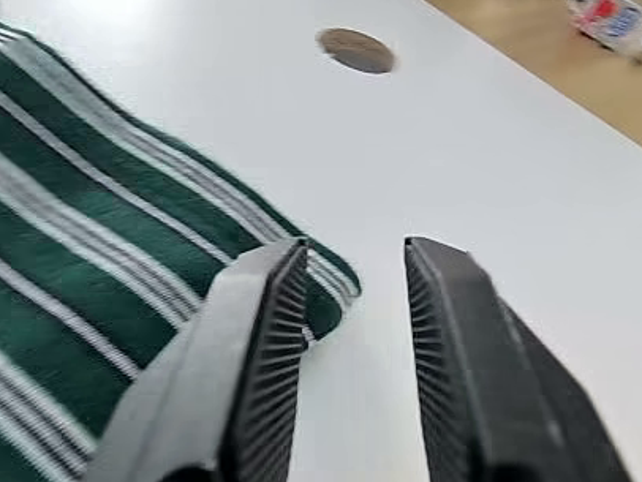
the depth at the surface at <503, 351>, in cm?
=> 6.3 cm or so.
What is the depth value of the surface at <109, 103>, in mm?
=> Close to 189 mm.
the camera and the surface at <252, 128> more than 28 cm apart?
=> No
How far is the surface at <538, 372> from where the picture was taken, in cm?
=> Estimated at 6.1 cm.
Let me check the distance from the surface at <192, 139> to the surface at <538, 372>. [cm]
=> Estimated: 16.5 cm.
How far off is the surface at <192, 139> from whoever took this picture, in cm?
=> Roughly 19.5 cm from the viewpoint.
